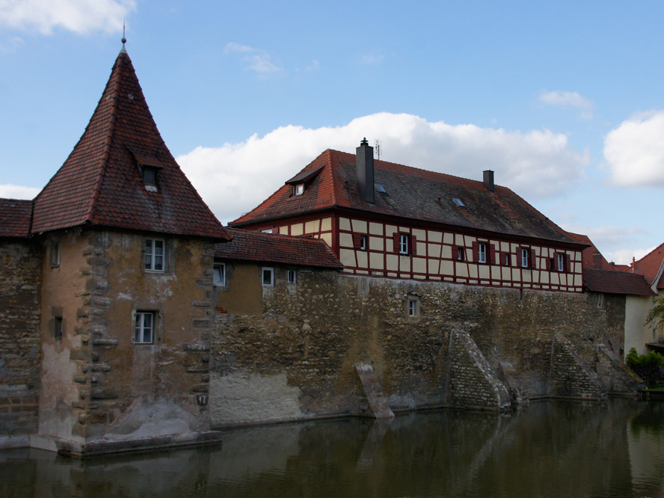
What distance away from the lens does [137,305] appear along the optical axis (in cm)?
1614

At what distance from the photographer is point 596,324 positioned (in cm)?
3286

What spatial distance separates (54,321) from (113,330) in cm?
172

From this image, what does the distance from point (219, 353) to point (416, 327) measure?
8.13 meters

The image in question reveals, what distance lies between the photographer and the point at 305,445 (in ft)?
57.0

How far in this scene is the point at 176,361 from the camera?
54.6 feet

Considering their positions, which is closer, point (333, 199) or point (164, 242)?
point (164, 242)

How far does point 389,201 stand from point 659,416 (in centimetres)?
1173

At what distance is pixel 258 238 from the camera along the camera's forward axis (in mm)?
21322

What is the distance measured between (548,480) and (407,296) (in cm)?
1166

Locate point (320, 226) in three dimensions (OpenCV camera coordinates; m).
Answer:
(-0.38, -0.75, 23.94)

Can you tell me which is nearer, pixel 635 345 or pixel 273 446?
pixel 273 446

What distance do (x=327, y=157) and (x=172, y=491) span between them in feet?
53.4

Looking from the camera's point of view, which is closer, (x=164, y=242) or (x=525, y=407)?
(x=164, y=242)

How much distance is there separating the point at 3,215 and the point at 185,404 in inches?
241

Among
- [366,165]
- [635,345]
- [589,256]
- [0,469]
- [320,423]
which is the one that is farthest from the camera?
[589,256]

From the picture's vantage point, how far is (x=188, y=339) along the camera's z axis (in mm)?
16920

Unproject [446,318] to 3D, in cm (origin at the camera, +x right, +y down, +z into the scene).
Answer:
(416, 250, 2617)

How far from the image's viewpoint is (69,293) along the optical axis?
16016mm

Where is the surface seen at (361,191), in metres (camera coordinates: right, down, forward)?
(1.02, -1.98, 25.04)

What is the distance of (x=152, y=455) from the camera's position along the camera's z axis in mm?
15360

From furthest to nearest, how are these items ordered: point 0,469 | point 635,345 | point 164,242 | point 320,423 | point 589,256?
point 589,256 → point 635,345 → point 320,423 → point 164,242 → point 0,469

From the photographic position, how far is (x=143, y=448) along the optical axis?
15650 mm
